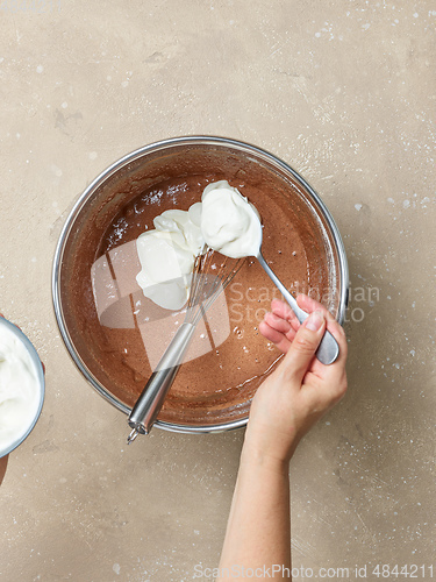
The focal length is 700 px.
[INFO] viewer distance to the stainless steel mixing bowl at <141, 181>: 61.9 centimeters
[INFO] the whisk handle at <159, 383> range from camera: 57.5 centimeters
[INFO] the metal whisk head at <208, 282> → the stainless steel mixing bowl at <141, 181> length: 10.8 centimeters
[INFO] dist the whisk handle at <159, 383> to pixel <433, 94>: 37.9 centimeters
